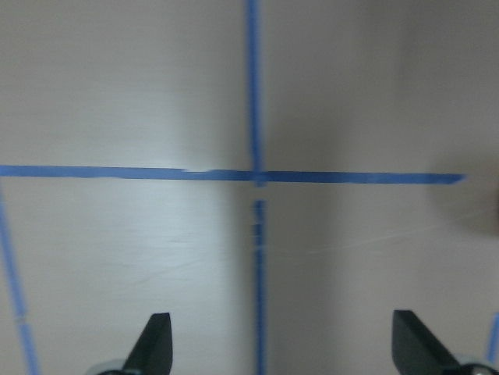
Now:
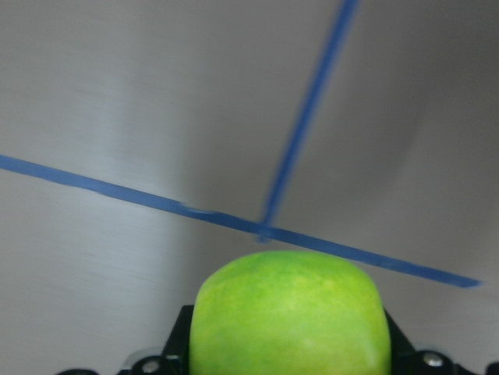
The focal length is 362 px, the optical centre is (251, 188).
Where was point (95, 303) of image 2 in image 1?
[178, 270]
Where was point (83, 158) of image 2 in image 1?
[140, 155]
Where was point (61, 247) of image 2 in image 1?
[141, 230]
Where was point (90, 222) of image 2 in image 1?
[158, 204]
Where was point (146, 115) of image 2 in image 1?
[177, 107]
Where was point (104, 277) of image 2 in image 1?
[180, 246]
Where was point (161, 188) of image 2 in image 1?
[204, 161]
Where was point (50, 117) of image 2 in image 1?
[108, 131]
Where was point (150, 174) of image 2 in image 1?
[192, 153]
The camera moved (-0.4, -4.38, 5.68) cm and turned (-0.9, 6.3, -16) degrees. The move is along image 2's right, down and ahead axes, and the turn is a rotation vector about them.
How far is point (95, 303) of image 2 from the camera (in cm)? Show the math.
In image 1: (178, 270)
Lens distortion: small
With the camera's turn undone = (178, 270) rotated by (0.9, -6.3, 16) degrees = (116, 237)
Disparity in y = 237 - 303 = -66 px
Pixels from centre = 237 - 188 = 49 px
Depth = (focal length * move down - pixels from centre * move ahead) / disparity = (362 * (-4.38) - 49 * 5.68) / (-66) = (-1585.56 - 278.32) / (-66) = -1863.88 / (-66) = 28.2 cm
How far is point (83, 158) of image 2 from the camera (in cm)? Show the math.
In image 1: (140, 155)
Lens distortion: small
With the camera's turn undone = (140, 155) rotated by (0.9, -6.3, 16) degrees = (110, 112)
Disparity in y = 112 - 158 = -46 px
Pixels from centre = 112 - 188 = -76 px
Depth = (focal length * move down - pixels from centre * move ahead) / disparity = (362 * (-4.38) - (-76) * 5.68) / (-46) = (-1585.56 - (-431.68)) / (-46) = -1153.88 / (-46) = 25.1 cm
